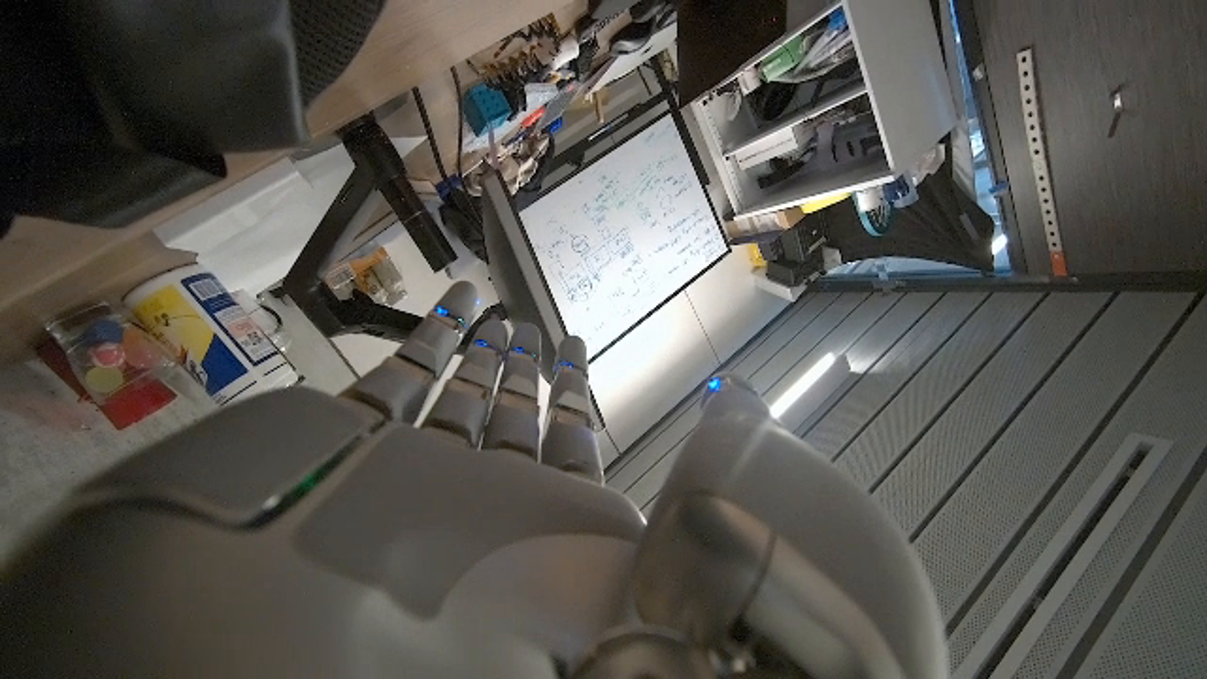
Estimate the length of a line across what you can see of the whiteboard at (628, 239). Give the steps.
Actual span: about 77.2 cm
Edges: (583, 171), (668, 298)
Span in the image = sqrt((668 - 583)^2 + (298 - 171)^2) = 153 px
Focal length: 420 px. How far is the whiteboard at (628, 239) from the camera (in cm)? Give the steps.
Distance = focal length * actual span / span in the image = 420 * 77.2 / 153 = 211.9 cm
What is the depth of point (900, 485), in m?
1.557
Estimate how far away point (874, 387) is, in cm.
202.4
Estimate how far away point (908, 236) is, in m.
2.313
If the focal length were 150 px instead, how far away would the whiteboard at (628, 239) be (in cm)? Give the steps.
Distance = focal length * actual span / span in the image = 150 * 77.2 / 153 = 75.7 cm
